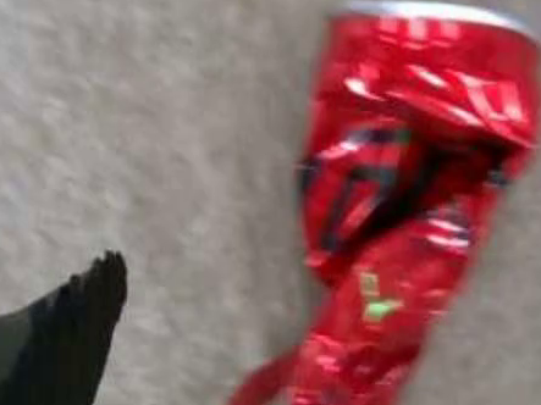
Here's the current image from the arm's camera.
Input: Depth to pixel (409, 149), please.
Options: 0.145 m | 0.087 m | 0.053 m
Output: 0.145 m
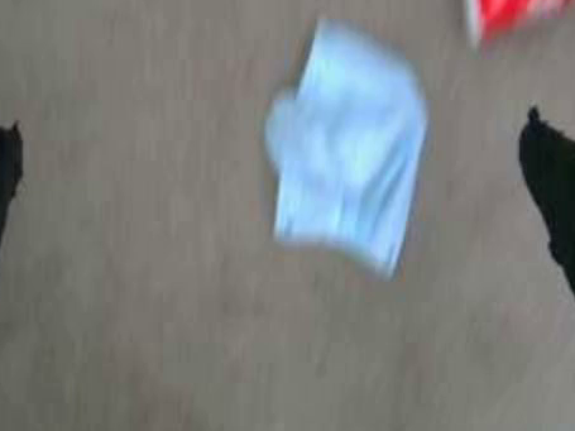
Input: Depth to the pale blue tissue located at (348, 163), please.
Options: 0.116 m | 0.059 m | 0.444 m | 0.227 m
Output: 0.444 m
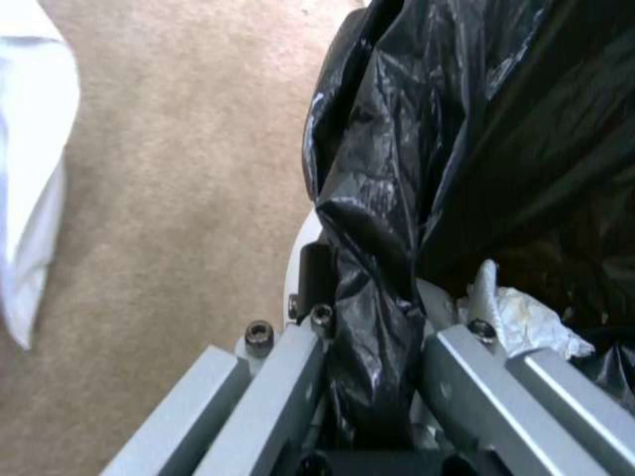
Input: Depth to pixel (188, 403), please.
Options: 0.077 m | 0.158 m | 0.038 m
Output: 0.077 m
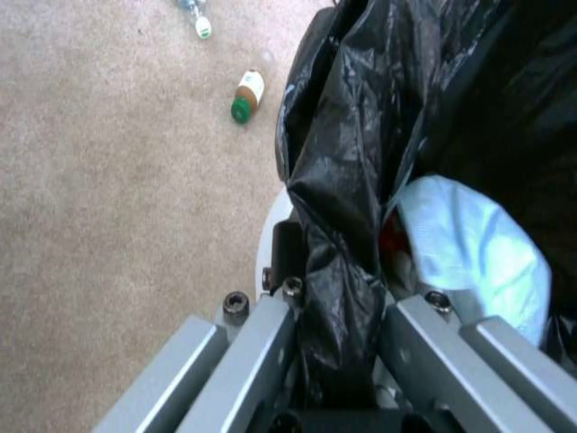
Input: Depth to pixel (199, 138), please.
Options: 0.191 m | 0.333 m | 0.581 m | 1.012 m
Output: 0.581 m
